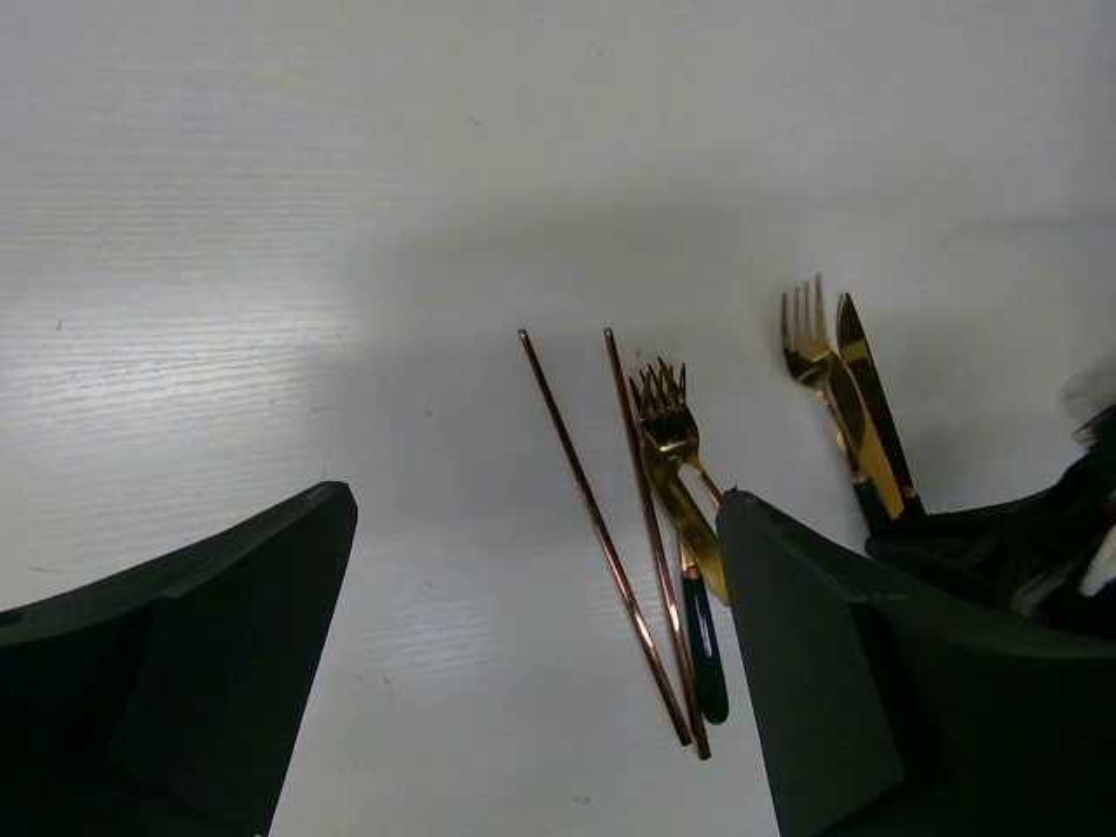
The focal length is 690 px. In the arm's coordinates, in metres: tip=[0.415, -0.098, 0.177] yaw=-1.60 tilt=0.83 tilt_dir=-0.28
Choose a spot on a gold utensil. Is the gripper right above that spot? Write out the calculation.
Gold utensil: pixel (811, 358)
Spot straight below the gripper: (451, 432)
Gap right in the picture ≈ 0.180 m
Gap up in the picture ≈ 0.035 m
Picture right, in the arm's axes = (cos(yaw), sin(yaw)) = (cos(-1.60), sin(-1.60)) = (-0.029, -1.000)
Picture up, in the arm's axes = (-sin(yaw), cos(yaw)) = (1.000, -0.029)
Move = gap right × picture right + gap up × picture up = 0.180 × (-0.029, -1.000) + 0.035 × (1.000, -0.029) = (0.030, -0.181) m
New position = tip + move = (0.415, -0.098) + (0.030, -0.181) = (0.445, -0.279) m
Distance to move = √(0.030² + (-0.181)²) = 0.183 m
Lined up (within 0.02 m)? 0.183 ≥ 0.02, so no
